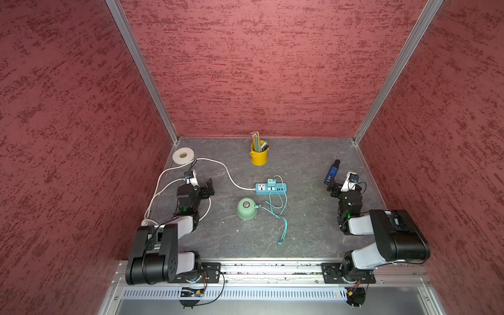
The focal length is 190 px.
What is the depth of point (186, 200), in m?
0.690
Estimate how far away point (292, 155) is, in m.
1.149
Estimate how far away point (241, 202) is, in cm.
82.9
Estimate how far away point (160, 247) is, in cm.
44.4
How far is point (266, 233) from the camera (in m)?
0.857
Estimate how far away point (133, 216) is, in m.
0.858
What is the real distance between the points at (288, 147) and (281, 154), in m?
0.066
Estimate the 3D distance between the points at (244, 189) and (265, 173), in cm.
15.5
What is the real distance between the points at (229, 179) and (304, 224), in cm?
43.9
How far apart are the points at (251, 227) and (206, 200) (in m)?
0.265
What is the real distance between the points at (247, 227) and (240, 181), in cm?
25.1
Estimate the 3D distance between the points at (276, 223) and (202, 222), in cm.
34.8
